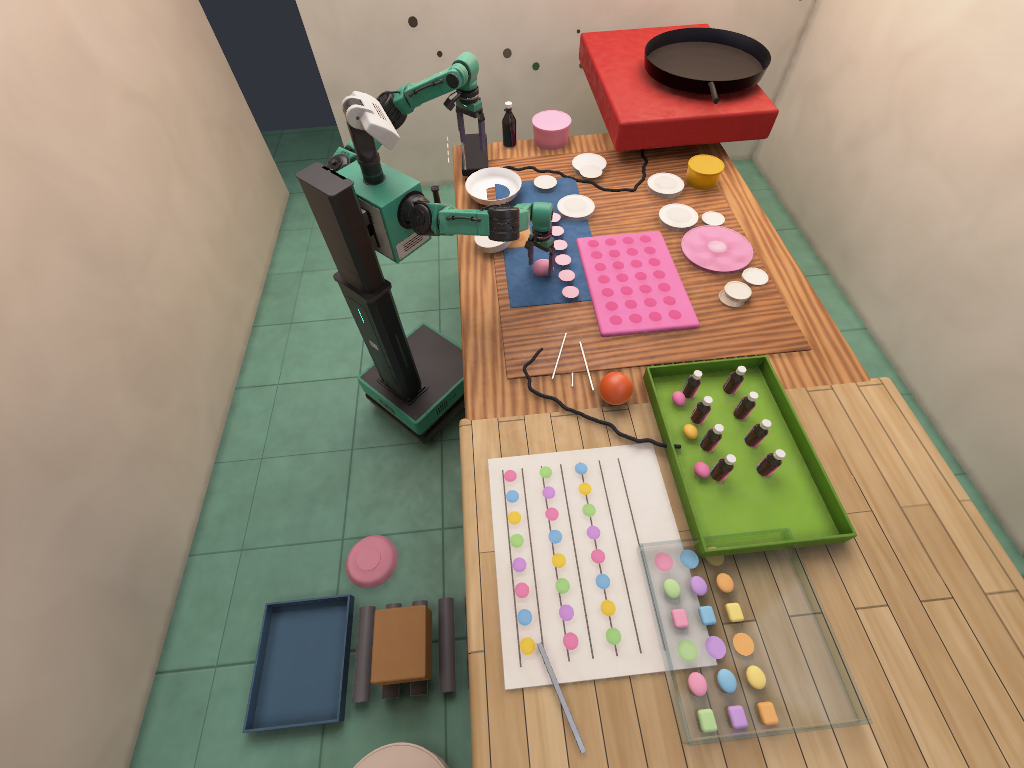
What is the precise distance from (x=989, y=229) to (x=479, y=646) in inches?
96.27

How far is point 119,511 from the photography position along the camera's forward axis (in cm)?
163.7

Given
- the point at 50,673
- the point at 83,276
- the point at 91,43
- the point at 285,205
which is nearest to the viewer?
the point at 50,673

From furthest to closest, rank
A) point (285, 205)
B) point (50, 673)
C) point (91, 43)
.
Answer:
point (285, 205)
point (91, 43)
point (50, 673)

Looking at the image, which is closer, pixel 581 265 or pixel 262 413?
pixel 581 265

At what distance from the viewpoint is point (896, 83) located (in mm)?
2216

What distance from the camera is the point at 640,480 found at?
130.4cm

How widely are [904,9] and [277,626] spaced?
3.762 metres

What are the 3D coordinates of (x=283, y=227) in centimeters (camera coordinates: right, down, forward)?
(-152.9, -104.7, 315.5)

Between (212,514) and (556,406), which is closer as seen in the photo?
(556,406)

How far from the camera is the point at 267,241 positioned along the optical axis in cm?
295.4

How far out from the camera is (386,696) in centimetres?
161.8

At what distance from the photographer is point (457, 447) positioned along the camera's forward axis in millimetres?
2204

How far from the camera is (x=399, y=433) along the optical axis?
2.255 meters

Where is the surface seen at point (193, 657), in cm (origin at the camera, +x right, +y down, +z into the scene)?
(-118.4, 101.6, 175.2)

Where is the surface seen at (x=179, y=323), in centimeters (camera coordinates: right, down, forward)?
(-144.4, -26.3, 204.7)

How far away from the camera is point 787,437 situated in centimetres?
136.1

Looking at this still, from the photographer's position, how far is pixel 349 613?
1.778 m

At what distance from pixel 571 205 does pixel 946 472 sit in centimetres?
151.5

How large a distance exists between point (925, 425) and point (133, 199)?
354.8cm

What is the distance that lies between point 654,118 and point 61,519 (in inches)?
101.04

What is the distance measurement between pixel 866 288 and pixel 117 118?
3504mm

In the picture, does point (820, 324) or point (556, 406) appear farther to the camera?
point (820, 324)
